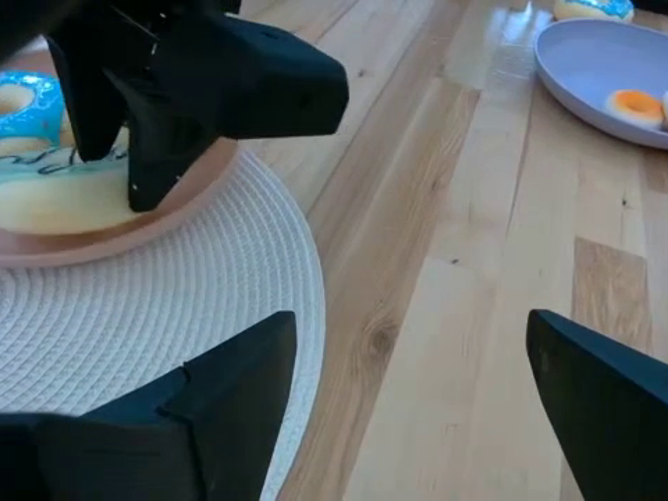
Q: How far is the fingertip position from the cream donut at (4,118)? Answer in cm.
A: 24.2 centimetres.
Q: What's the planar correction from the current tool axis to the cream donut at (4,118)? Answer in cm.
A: Left 19.6 centimetres, up 4.4 centimetres.
